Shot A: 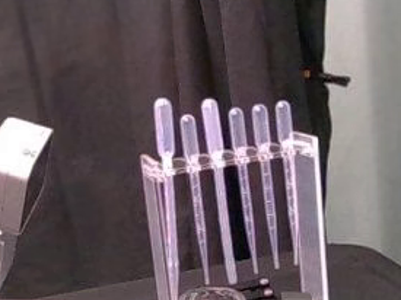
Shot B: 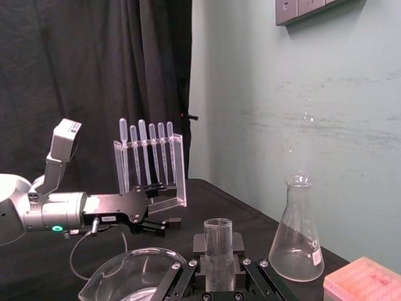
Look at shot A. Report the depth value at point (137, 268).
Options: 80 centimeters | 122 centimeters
122 centimeters
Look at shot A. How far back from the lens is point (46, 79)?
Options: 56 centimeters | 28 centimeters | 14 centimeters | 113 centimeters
113 centimeters
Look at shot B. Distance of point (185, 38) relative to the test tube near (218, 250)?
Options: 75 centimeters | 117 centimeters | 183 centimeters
117 centimeters
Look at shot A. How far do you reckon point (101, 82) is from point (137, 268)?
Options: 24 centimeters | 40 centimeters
40 centimeters
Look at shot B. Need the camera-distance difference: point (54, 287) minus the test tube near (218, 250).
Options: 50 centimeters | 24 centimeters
24 centimeters
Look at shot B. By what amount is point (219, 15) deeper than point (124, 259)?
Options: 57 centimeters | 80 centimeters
80 centimeters
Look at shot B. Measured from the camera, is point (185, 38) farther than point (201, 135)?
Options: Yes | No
No
